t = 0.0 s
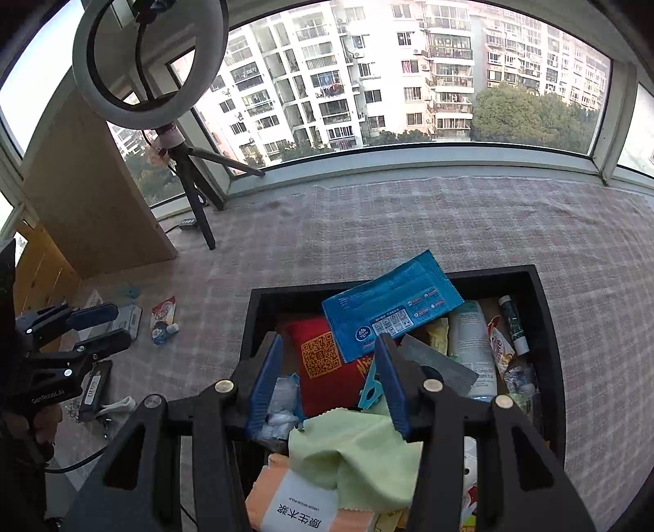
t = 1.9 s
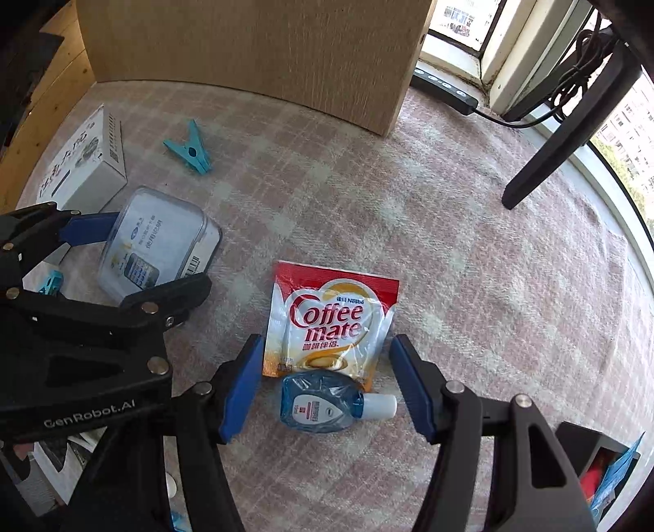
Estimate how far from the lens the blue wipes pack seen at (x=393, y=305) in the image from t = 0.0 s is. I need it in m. 0.23
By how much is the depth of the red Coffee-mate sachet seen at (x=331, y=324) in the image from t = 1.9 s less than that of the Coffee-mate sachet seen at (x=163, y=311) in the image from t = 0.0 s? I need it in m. 0.24
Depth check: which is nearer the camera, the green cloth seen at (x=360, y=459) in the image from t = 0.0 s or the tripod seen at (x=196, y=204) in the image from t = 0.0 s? green cloth
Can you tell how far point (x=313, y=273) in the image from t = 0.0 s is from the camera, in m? 0.33
